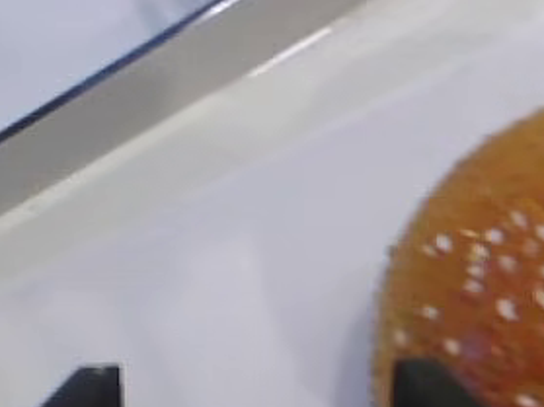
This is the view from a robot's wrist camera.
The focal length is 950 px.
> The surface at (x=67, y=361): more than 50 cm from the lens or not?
no
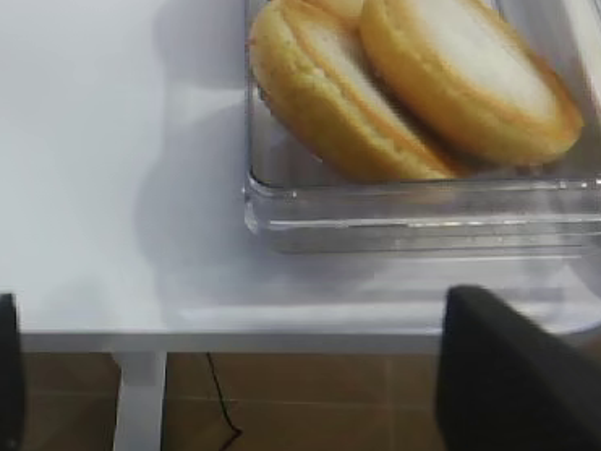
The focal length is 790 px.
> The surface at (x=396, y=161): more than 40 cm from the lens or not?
no
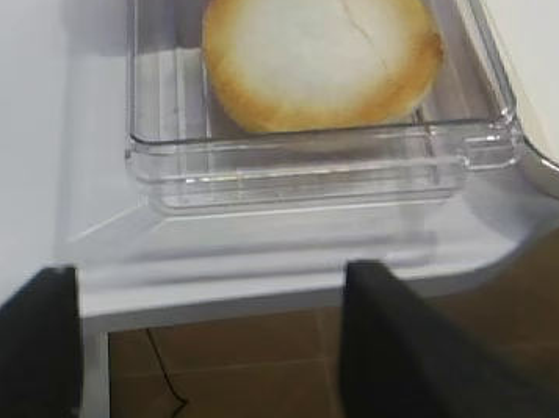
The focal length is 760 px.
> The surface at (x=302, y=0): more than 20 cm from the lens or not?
yes
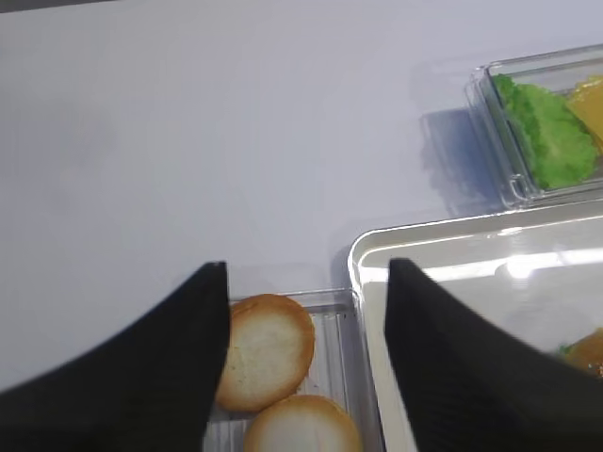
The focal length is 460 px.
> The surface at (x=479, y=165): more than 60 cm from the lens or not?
no
